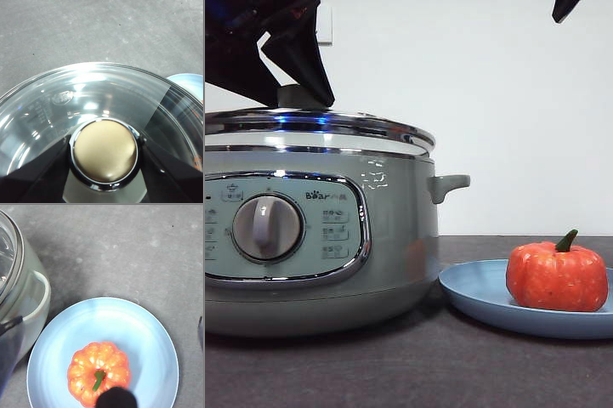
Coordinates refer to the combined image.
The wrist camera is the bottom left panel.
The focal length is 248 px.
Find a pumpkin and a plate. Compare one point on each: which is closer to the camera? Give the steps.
Pumpkin: at (96, 364), depth ≈ 29.8 cm
Plate: at (151, 347), depth ≈ 35.7 cm
Compare the depths: 29.8 < 35.7
Closer to the camera: pumpkin
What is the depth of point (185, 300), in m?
0.40
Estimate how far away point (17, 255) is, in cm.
29.7
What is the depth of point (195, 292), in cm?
40.5
